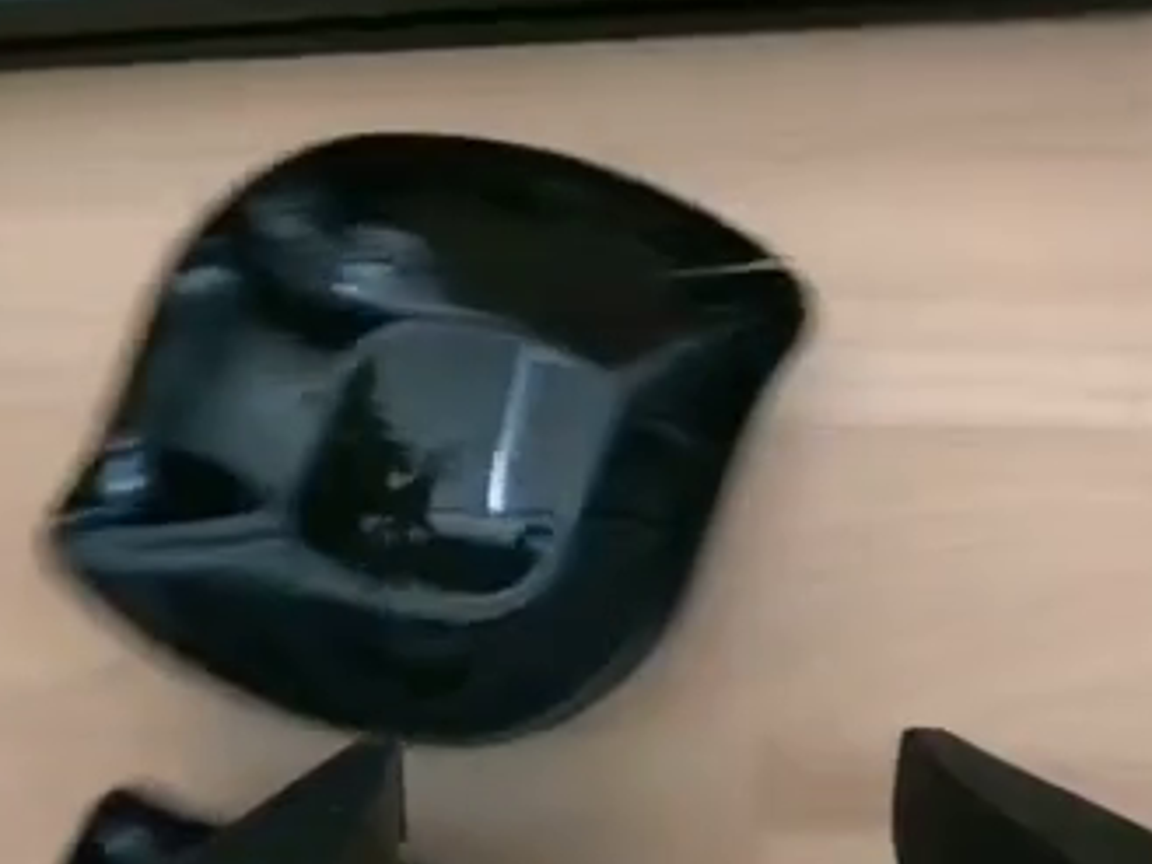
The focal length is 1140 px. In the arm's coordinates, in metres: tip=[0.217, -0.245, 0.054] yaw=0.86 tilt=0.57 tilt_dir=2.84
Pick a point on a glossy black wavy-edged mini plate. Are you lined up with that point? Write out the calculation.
Glossy black wavy-edged mini plate: pixel (390, 505)
Going straight down, the gripper lands at: (699, 770)
Gap right in the image ≈ -0.036 m
Gap up in the image ≈ 0.035 m
Image right, in the arm's axes = (cos(yaw), sin(yaw)) = (cos(0.86), sin(0.86)) = (0.652, 0.758)
Image up, in the arm's axes = (-sin(yaw), cos(yaw)) = (-0.758, 0.652)
Move = gap right · image right + gap up · image up = -0.036 · (0.652, 0.758) + 0.035 · (-0.758, 0.652) = (-0.050, -0.004) m
Target = tip + move = (0.217, -0.245) + (-0.050, -0.004) = (0.167, -0.249) m
Length of the move = √((-0.050)² + (-0.004)²) = 0.050 m
Lined up (within 0.02 m)? 0.050 ≥ 0.02, so no
